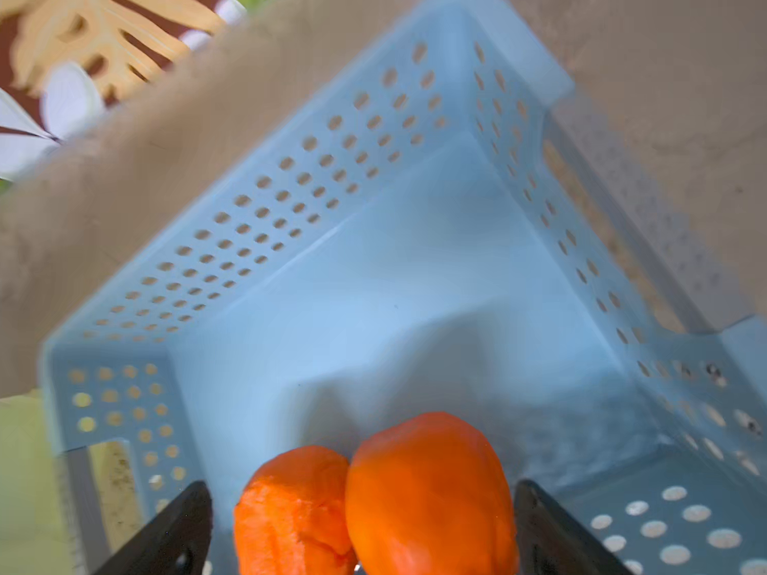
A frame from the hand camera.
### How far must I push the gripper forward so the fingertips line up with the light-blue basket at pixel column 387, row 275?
Approximately 0.140 meters.

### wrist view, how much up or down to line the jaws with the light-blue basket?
Up by 0.007 meters.

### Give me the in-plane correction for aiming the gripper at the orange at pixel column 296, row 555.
Left by 0.030 meters, down by 0.076 meters.

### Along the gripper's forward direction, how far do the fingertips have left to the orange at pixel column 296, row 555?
Approximately 0.030 meters.

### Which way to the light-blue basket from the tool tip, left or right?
Right.

